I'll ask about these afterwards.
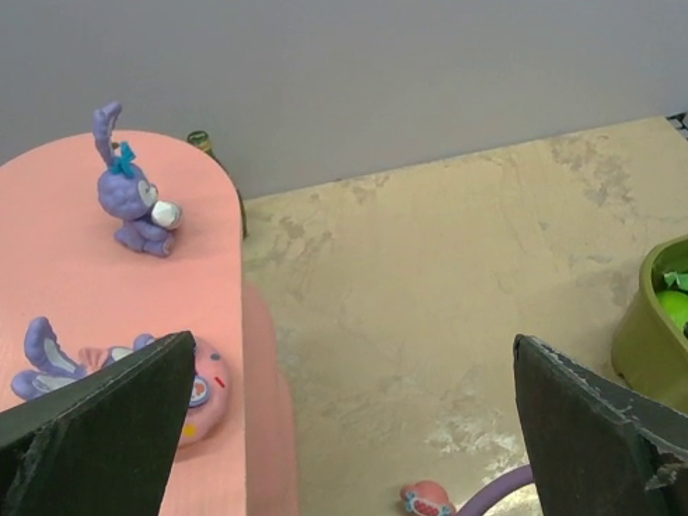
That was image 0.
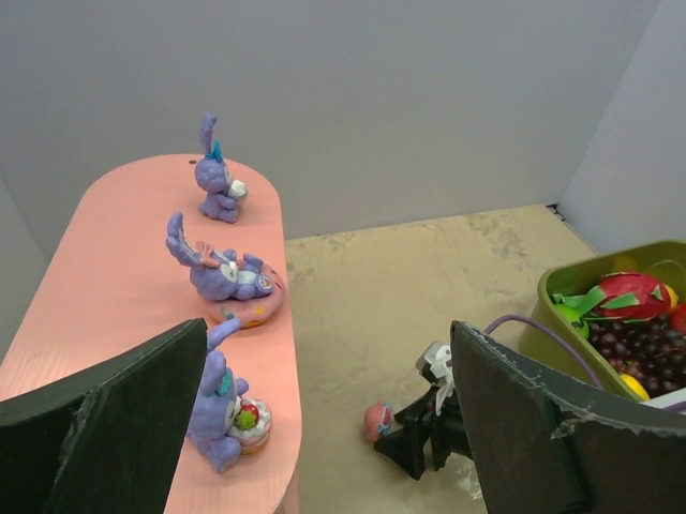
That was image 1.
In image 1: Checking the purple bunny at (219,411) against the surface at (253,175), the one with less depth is the purple bunny at (219,411).
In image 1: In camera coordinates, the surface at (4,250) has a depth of 63.6 centimetres.
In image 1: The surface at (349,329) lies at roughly 75.4 centimetres from the camera.
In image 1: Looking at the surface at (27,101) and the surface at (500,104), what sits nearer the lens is the surface at (27,101).
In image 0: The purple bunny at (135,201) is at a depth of 31.4 centimetres.
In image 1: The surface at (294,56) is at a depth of 66.7 centimetres.
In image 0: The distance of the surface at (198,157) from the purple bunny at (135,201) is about 9.5 centimetres.
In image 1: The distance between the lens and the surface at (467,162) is 93.1 centimetres.
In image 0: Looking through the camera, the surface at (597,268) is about 76.1 centimetres away.
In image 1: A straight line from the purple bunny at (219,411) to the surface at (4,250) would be 64.5 centimetres long.
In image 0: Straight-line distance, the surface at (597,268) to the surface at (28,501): 79.5 centimetres.
